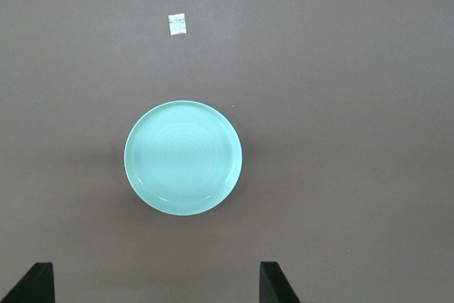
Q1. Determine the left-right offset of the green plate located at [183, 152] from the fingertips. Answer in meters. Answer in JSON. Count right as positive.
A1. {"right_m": 0.016}

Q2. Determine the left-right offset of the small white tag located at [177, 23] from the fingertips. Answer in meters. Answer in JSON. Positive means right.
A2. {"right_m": 0.007}

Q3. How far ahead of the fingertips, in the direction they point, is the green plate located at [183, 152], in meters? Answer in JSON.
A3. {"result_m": 0.397}

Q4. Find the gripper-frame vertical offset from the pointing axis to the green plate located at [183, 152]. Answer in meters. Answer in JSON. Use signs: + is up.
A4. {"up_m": 0.004}

